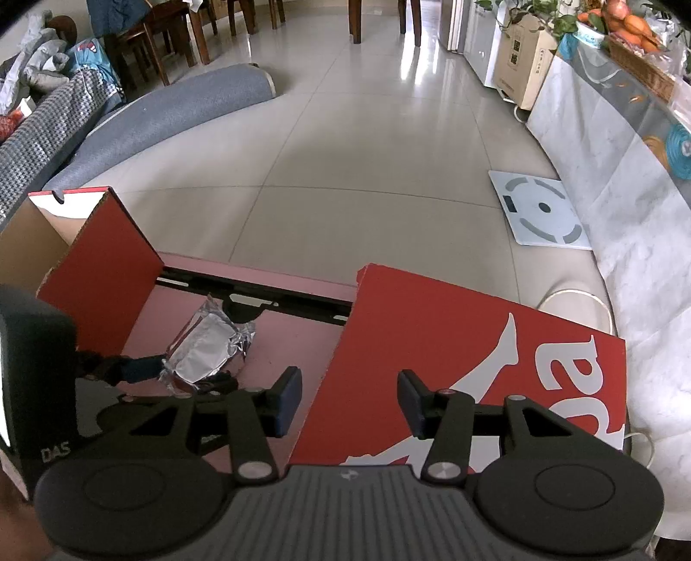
The image puts the point at (x=407, y=143) at a depth of 83.0 cm.
From the viewpoint of this photo, the cardboard box near (x=523, y=65) is 74.5 cm away.
The actual distance between the white bathroom scale near (x=540, y=212) and the rolled grey mat near (x=173, y=117) is close to 120.0 cm.
Straight-line distance, the cardboard box near (x=523, y=65) to the tiled floor near (x=367, y=164): 69.5 cm.
From the viewpoint, the rolled grey mat near (x=173, y=117) is farther than the packet near (x=203, y=352) by approximately 65.6 cm.
A straight line from the packet near (x=203, y=352) to the point at (x=541, y=111) would be 113.1 cm long.
In this photo, of the tiled floor near (x=367, y=164) and the white bathroom scale near (x=540, y=212), the one closer to the camera is the white bathroom scale.
